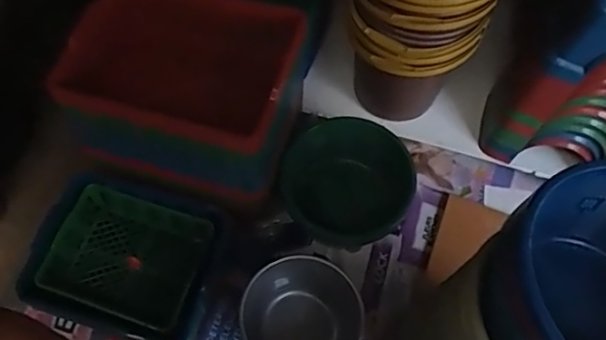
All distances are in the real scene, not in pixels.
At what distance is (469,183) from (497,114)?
169mm

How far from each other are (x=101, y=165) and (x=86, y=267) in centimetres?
19.9

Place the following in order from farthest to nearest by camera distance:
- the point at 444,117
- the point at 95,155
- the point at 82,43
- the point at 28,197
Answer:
1. the point at 28,197
2. the point at 444,117
3. the point at 95,155
4. the point at 82,43

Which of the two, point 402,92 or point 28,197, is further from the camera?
point 28,197

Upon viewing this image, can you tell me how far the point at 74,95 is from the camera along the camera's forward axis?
2.823ft

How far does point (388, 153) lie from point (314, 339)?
377mm

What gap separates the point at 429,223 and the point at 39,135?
1.040 metres

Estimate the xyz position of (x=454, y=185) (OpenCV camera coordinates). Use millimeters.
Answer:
(336, 34, 1225)

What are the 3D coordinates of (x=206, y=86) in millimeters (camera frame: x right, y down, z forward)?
(-171, -148, 958)

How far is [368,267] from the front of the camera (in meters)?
1.125

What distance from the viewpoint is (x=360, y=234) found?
101.0 centimetres

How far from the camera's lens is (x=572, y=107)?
3.396ft

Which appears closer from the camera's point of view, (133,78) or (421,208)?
(133,78)

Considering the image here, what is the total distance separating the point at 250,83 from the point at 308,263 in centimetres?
33.0

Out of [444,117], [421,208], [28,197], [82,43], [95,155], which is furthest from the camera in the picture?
[28,197]

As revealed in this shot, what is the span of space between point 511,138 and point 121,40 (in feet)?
2.577

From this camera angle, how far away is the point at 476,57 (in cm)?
124.4

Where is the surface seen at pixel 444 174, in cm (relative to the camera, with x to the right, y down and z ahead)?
(31.3, 1.0, 122.3)

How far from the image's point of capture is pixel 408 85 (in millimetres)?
1181

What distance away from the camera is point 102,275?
1.026 meters

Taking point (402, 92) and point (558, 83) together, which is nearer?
point (558, 83)

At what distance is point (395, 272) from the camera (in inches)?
44.60

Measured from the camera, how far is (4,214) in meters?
1.503
